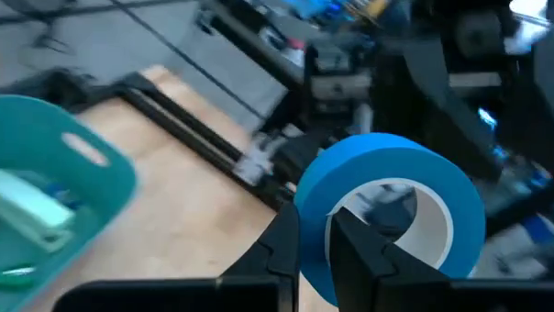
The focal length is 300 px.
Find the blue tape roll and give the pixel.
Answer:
[391, 210]

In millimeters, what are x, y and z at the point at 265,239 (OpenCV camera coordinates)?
(-3, 21, 76)

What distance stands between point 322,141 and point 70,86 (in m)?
0.463

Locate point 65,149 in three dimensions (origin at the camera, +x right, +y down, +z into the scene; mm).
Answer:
(-283, -9, 402)

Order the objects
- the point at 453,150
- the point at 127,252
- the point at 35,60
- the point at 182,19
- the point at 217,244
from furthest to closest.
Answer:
the point at 182,19 > the point at 35,60 > the point at 217,244 > the point at 127,252 > the point at 453,150

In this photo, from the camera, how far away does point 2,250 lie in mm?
347

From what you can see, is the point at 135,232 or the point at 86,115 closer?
the point at 135,232

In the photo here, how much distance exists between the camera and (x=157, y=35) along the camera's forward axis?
2637mm

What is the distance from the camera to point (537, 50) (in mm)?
142

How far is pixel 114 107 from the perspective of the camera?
58.8cm

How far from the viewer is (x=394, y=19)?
0.221 metres

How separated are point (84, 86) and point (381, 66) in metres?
0.559

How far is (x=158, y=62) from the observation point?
7.870 ft

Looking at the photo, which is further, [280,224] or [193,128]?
[193,128]

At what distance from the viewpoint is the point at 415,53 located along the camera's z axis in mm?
149

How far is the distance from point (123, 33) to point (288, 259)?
280.1 cm

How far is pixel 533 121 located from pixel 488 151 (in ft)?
0.155

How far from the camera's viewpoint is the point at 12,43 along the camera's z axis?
1.706 meters
